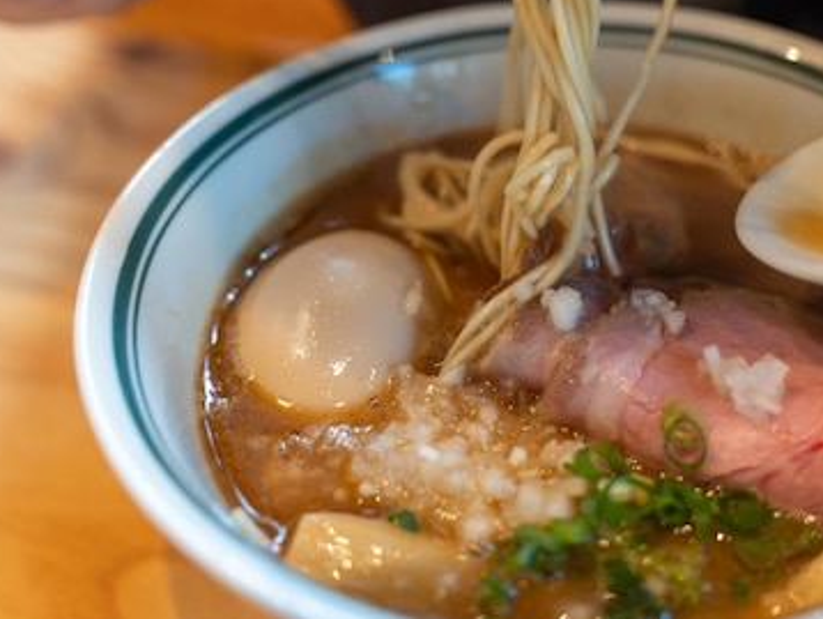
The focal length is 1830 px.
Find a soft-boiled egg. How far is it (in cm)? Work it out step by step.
Location: (329, 318)
Opposite edges: (249, 378), (419, 258)
Span in pixels = sqrt((419 - 249)**2 + (378 - 258)**2) = 208 px
Physical span ~ 4.7 cm
Distance from the camera = focal length * physical span / span in pixels = 1830 * 4.7 / 208 = 41.4 cm
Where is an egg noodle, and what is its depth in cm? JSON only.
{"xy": [541, 70], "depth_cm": 41.7}
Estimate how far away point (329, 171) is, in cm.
45.1
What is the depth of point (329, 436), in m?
0.390
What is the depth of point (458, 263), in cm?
43.9
